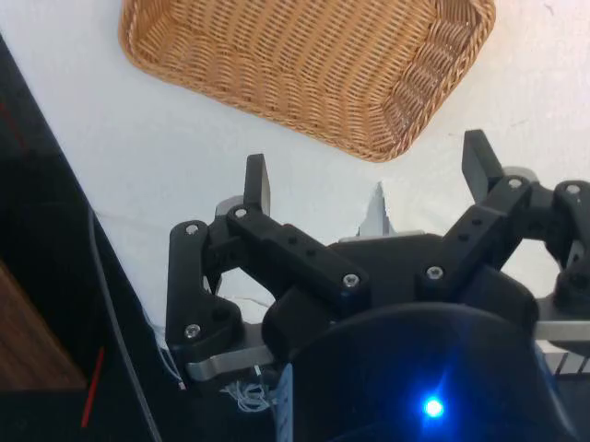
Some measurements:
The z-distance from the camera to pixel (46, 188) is 166 cm.
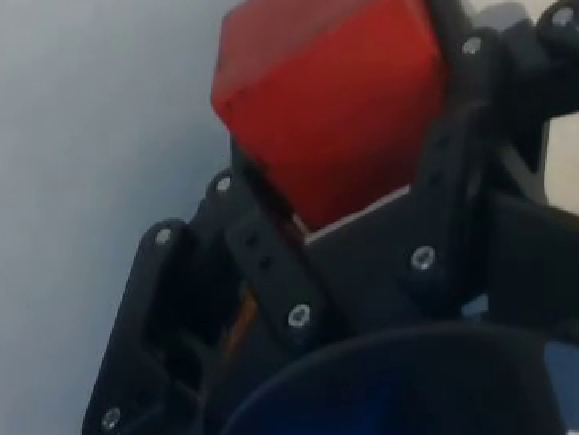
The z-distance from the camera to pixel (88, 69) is 37 cm.
